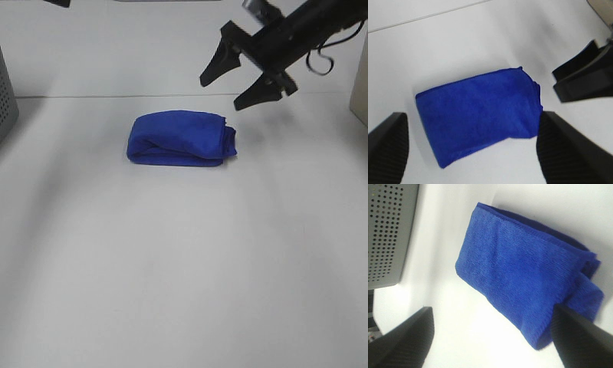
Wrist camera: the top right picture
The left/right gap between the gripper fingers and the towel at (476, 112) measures 0.9 cm right.
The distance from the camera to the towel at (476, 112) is 37.4 cm.
